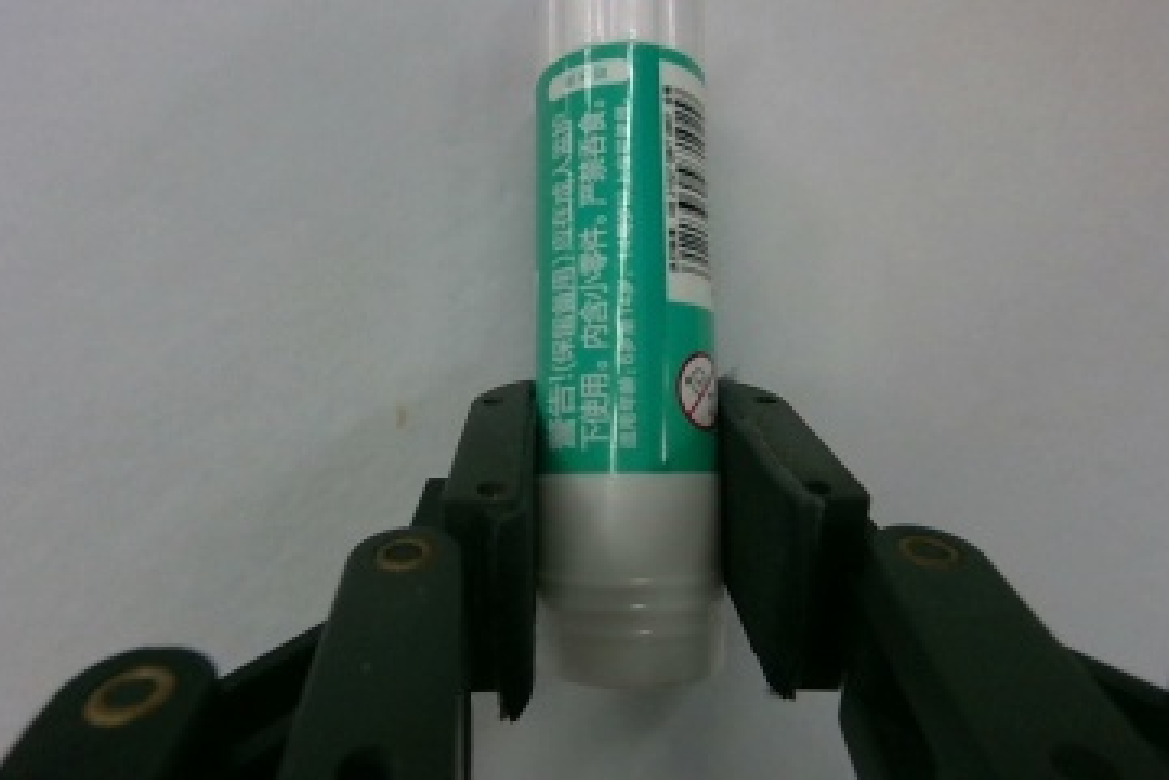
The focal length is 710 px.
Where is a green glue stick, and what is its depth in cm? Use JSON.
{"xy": [625, 284], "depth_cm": 7.7}
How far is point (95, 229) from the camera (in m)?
0.12
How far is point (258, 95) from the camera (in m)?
0.12
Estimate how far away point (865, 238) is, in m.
0.12
